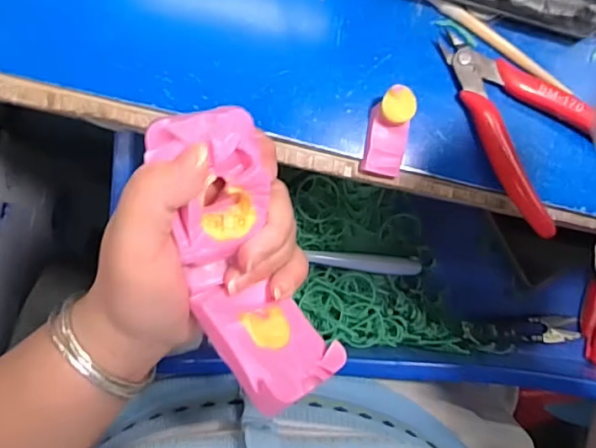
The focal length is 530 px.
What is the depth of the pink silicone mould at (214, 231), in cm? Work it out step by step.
Endpoints: (181, 114), (296, 401)
Actual size ≈ 13.5 cm
Size in the image = √((296 − 181)² + (401 − 114)²) = 309 px
Distance = focal length × actual size / size in the image = 530 × 13.5 / 309 = 23.2 cm
